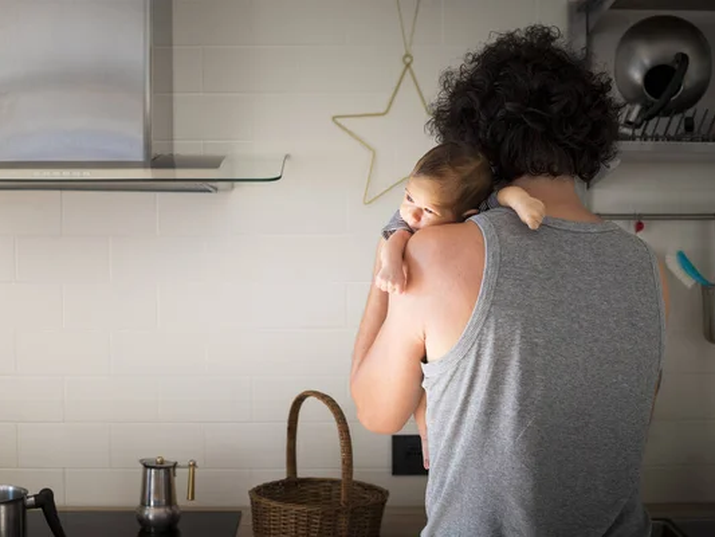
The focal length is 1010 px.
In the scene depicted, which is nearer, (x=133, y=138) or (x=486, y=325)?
(x=486, y=325)

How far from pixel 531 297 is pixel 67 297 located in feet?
5.35

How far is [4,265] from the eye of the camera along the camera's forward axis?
103 inches

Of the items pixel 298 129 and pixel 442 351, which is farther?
pixel 298 129

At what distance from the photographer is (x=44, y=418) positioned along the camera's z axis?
2626 mm

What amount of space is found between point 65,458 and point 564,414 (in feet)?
5.54

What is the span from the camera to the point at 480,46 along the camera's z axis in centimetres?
259

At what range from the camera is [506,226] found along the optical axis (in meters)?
1.34

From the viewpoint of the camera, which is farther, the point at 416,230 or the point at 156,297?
the point at 156,297

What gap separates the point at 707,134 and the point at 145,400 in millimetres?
1552

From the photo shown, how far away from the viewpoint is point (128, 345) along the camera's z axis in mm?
2617

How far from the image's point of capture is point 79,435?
2.63m

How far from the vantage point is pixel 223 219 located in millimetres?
2605

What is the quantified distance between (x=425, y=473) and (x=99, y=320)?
0.93m

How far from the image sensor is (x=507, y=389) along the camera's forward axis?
131 centimetres

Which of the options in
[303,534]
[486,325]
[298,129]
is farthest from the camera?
[298,129]

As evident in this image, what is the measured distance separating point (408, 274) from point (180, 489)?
1502 mm

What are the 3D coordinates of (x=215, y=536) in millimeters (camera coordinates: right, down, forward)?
(-332, 625, 2361)

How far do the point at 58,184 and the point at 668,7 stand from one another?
62.8 inches

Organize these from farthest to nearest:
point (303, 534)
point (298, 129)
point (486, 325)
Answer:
point (298, 129), point (303, 534), point (486, 325)

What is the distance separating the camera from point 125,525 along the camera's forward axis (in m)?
2.45

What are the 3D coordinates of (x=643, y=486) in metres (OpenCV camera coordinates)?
(0.75, 0.57, 2.66)

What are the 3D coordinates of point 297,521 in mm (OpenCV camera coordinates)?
(-130, 546, 2186)
